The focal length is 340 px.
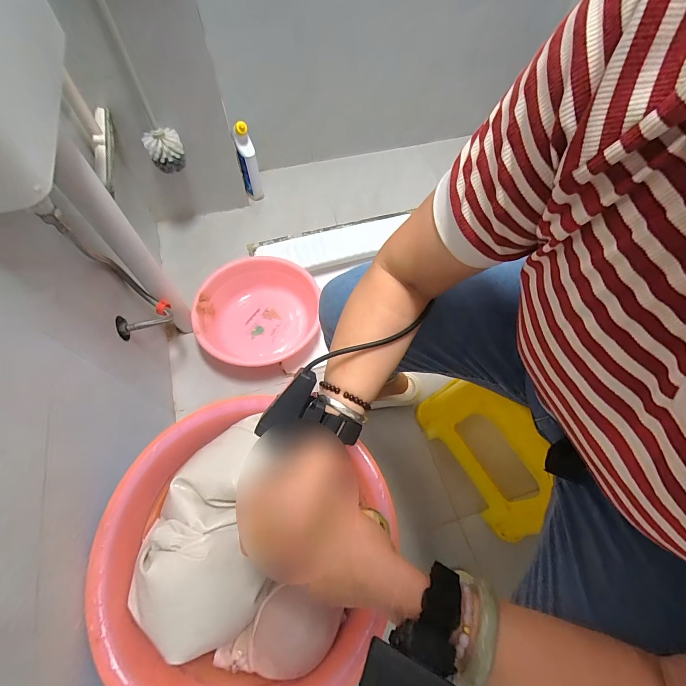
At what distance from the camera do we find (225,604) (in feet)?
1.25

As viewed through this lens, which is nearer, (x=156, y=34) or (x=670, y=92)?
(x=670, y=92)

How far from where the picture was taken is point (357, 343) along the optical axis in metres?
0.31

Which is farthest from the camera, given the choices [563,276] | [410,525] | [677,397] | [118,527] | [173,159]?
[173,159]

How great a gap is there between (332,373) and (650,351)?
0.736 ft

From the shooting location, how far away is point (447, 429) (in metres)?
0.69

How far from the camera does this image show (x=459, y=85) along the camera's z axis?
40.66 inches

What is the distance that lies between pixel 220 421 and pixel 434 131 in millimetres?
1224

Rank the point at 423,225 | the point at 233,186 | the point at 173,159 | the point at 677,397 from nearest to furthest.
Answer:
1. the point at 677,397
2. the point at 423,225
3. the point at 173,159
4. the point at 233,186

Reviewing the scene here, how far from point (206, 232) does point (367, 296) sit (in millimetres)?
877

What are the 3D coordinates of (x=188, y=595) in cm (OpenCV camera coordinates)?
(-16.8, 27.4, 36.7)

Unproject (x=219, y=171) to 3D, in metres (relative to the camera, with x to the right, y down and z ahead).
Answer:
(-0.355, -0.494, 0.973)

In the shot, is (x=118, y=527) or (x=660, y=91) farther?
(x=118, y=527)

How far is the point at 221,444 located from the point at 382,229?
0.82m

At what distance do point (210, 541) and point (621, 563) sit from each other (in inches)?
16.26

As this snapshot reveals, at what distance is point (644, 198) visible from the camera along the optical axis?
0.515 ft

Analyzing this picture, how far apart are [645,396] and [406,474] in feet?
2.08

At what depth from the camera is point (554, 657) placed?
220mm

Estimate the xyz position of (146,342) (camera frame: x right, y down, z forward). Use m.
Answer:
(-0.469, -0.001, 0.809)

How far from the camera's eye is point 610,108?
0.15 metres

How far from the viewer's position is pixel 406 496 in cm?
74.5

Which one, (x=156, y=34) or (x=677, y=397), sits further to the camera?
(x=156, y=34)

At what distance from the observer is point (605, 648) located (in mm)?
230
